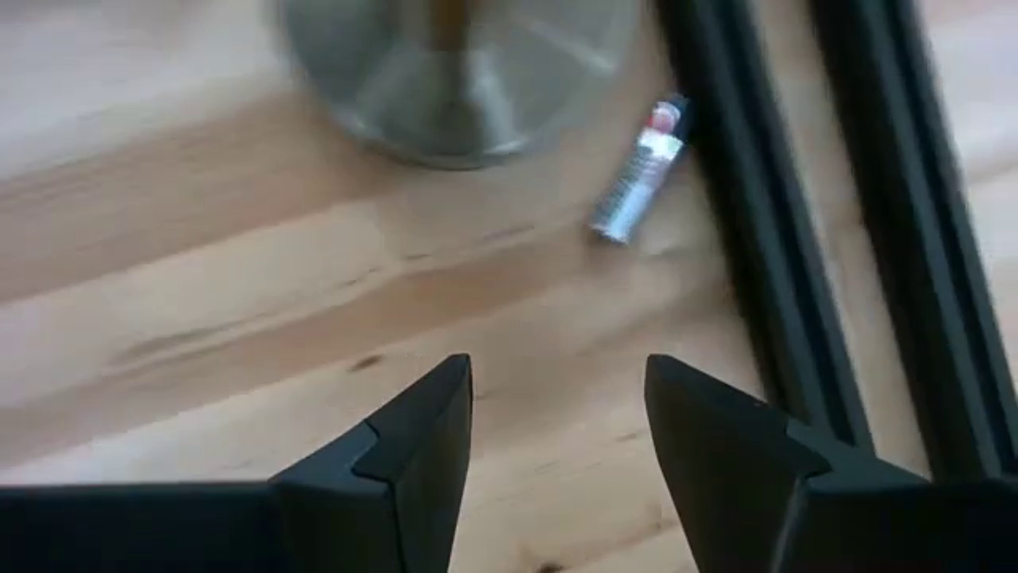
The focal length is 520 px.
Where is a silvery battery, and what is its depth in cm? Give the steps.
Position in the image: (659, 145)
Edges: (606, 238), (685, 99)
Size in the image = √((685 - 606)² + (238 - 99)²) = 160 px
Physical size ≈ 5.3 cm
Distance from the camera = focal length · physical size / size in the image = 520 · 5.3 / 160 = 17.2 cm
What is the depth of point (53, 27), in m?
0.149
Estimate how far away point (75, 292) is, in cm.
15.3
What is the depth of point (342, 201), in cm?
16.3
